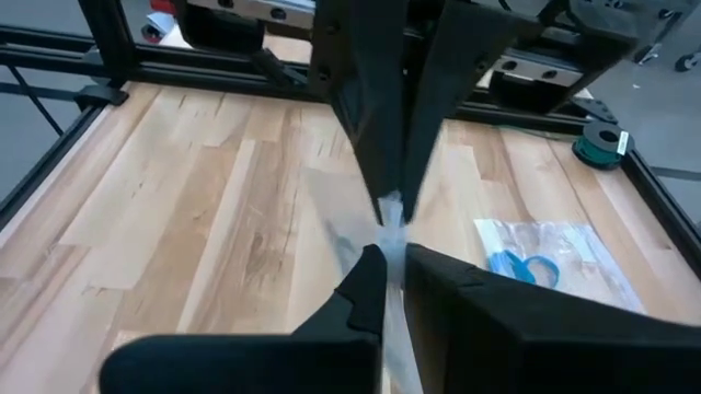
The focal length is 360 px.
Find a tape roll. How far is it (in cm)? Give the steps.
Location: (602, 146)
Edges: (582, 132), (621, 158)
Apparent span = √((621 − 582)² + (158 − 132)²) = 47 px
Physical span ≈ 6.1 cm
Depth = focal length × physical span / apparent span = 360 × 6.1 / 47 = 46.7 cm
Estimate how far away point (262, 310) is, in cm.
30.7
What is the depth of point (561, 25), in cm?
15.3
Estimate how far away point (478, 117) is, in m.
0.531
